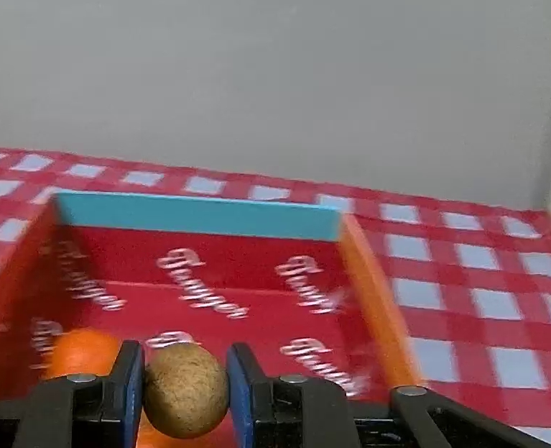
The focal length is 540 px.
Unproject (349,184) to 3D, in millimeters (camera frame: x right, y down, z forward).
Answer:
(73, -38, 522)

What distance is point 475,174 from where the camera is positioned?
50.3 centimetres

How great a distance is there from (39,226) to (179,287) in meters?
0.089

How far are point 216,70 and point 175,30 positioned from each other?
2.16 inches

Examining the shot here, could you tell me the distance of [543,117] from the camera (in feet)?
1.548

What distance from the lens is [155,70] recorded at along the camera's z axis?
495 mm

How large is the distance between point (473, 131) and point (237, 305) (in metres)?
0.315

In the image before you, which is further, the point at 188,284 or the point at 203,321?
the point at 188,284

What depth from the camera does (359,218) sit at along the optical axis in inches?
16.54

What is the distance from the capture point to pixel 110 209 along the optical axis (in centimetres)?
28.4

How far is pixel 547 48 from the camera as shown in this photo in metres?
0.445

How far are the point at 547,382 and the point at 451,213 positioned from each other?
206mm

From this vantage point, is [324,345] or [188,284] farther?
[188,284]

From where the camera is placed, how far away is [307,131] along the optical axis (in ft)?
1.657

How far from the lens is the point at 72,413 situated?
0.279 ft

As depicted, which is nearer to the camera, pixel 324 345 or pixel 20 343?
pixel 20 343

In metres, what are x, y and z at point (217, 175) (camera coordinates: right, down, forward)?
(-0.051, -0.043, 0.473)
